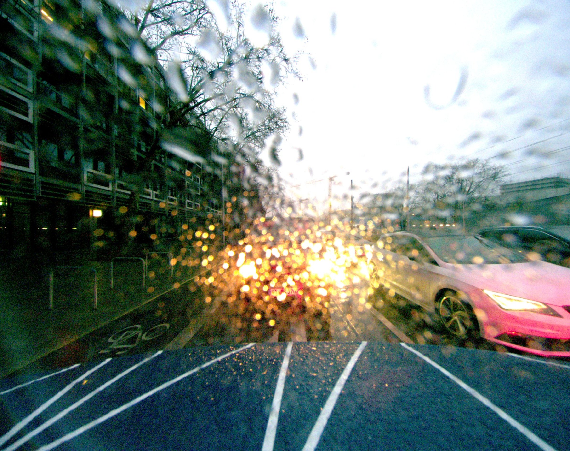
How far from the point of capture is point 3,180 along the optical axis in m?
10.3

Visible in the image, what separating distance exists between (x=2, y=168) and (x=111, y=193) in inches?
244

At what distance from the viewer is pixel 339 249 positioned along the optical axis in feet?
32.7

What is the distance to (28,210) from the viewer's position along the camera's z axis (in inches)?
601

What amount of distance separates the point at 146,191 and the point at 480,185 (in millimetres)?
83472

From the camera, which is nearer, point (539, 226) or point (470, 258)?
point (470, 258)

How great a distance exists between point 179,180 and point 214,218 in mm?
14682

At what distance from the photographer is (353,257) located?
31.2ft

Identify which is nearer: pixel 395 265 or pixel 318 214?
pixel 395 265

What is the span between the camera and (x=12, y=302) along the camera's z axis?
17.2ft

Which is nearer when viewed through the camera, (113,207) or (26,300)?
(26,300)

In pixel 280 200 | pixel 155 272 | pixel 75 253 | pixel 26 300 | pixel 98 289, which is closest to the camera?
pixel 26 300

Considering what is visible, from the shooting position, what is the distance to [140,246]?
20894 mm

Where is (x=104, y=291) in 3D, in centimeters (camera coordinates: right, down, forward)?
(-511, 187, 631)

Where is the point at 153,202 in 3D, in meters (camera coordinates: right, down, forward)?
(-12.69, -2.20, 21.69)

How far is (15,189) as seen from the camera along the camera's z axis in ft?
34.9

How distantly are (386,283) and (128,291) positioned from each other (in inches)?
269

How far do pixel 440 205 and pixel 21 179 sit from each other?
6780cm

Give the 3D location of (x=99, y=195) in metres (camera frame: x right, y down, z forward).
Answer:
(-13.57, -2.18, 16.59)

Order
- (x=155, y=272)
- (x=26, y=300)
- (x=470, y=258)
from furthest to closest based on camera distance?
(x=155, y=272) → (x=26, y=300) → (x=470, y=258)

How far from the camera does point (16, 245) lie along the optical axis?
15124 mm

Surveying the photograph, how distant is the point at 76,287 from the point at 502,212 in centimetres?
5995

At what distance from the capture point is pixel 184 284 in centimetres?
707
